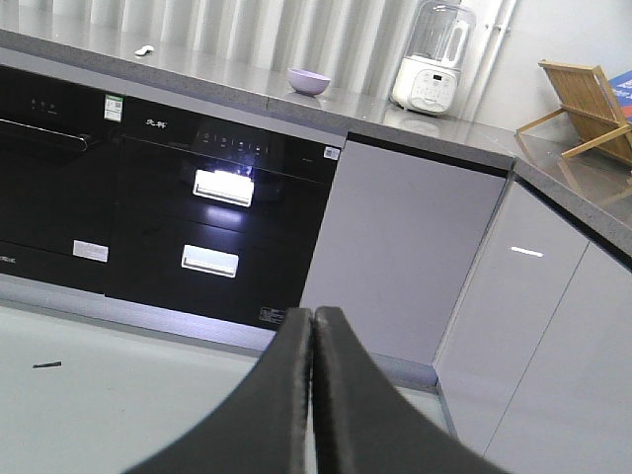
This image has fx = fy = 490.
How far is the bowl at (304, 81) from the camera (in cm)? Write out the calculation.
Actual span ≈ 11.7 cm
Endpoints: (287, 76), (325, 88)
Span in the image = √((325 − 287)² + (88 − 76)²) = 40 px
Depth = focal length × actual span ÷ span in the image = 490 × 11.7 ÷ 40 = 143.3 cm
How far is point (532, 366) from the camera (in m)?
1.059
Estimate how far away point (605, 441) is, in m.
0.797
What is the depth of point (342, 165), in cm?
137.6
